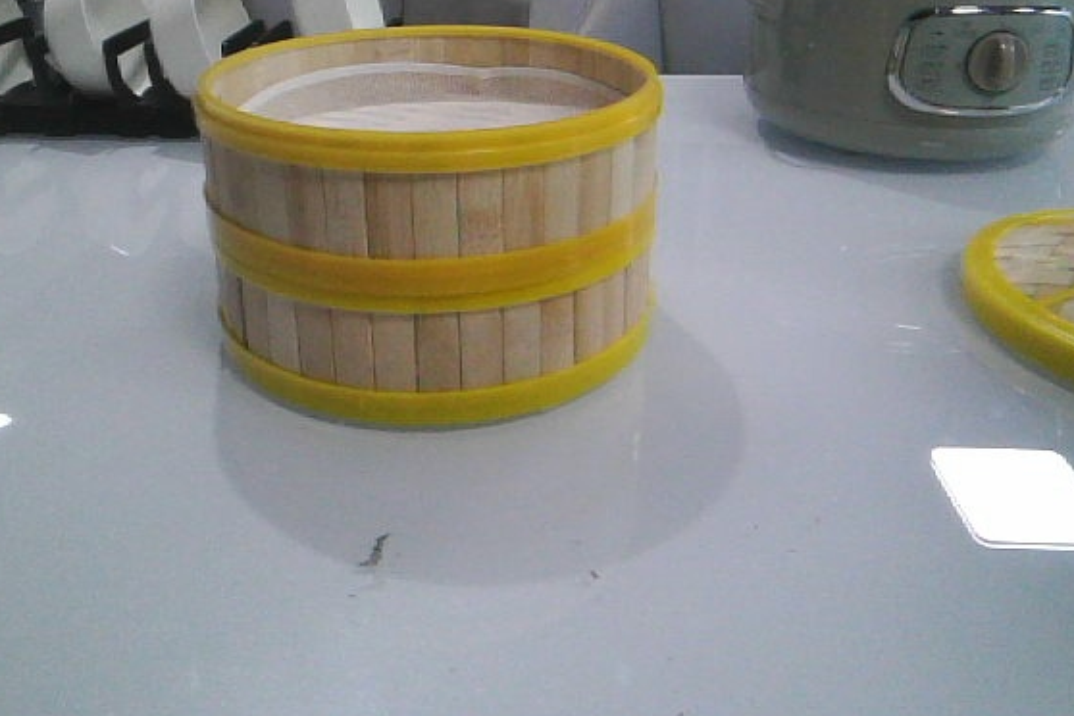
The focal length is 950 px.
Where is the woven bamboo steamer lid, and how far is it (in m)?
(1040, 285), 0.468 m
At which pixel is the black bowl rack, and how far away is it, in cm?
(10, 85), 84.4 cm
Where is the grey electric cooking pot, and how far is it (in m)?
(851, 66), 0.665 m
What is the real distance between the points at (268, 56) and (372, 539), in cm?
27.5
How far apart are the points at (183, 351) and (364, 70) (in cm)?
19.0
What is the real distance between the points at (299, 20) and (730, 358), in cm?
44.8
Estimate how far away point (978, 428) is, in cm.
40.0
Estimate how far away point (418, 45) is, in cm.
55.2
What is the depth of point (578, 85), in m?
0.523
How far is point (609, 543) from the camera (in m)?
0.343
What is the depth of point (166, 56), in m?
0.738
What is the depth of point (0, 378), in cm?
44.3
